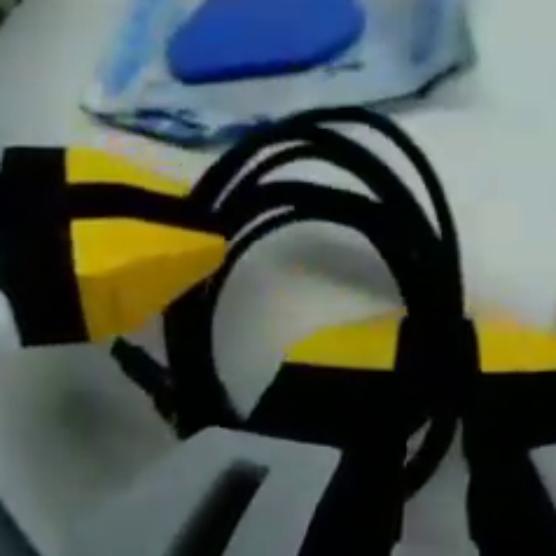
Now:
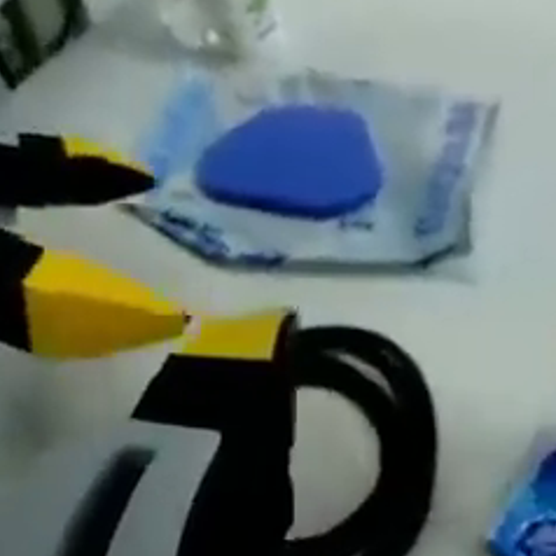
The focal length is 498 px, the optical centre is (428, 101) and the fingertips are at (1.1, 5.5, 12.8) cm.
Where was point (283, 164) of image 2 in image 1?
[257, 27]
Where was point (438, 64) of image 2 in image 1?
out of view
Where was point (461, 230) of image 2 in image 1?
[461, 45]
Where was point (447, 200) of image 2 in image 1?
[439, 21]
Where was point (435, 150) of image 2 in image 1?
out of view
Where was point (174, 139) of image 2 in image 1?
[138, 38]
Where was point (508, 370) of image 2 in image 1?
[538, 196]
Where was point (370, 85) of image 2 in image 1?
out of view
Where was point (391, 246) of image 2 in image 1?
[385, 80]
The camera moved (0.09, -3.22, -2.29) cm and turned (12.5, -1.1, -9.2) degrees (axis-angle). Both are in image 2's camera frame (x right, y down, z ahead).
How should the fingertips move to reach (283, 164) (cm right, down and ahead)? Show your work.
Match in image 1: (257, 27)
Lens distortion: too large to triangulate
Estimated depth ≈ 25.8 cm
Right of the camera ≈ -7.8 cm
Down from the camera ≈ 3.4 cm
Offset = (right, down, depth) - fingertips = (-7.8, 3.4, 25.8) - (1.1, 5.5, 12.8) = (-8.9, -2.1, 13.0) cm
Between the fingers? no
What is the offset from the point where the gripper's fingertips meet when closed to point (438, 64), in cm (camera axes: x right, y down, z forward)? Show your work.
Match in image 1: out of view, so can't triangulate
Estimated depth ≈ 33.0 cm
Right of the camera = (x - centre x) * depth / focal length = (438 - 428) * 33.0 / 498 = 0.7 cm
Down from the camera = (y - centre y) * depth / focal length = (64 - 101) * 33.0 / 498 = -2.5 cm
Offset = (right, down, depth) - fingertips = (0.7, -2.5, 33.0) - (1.1, 5.5, 12.8) = (-0.4, -8.0, 20.2) cm
Between the fingers? no
